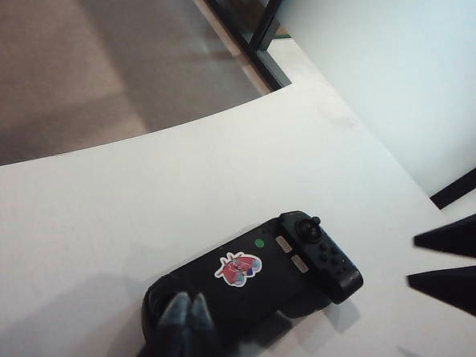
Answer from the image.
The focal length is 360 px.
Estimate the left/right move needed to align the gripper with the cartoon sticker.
Right by 0.9 inches.
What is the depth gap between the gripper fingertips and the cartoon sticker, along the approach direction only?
8.2 inches.
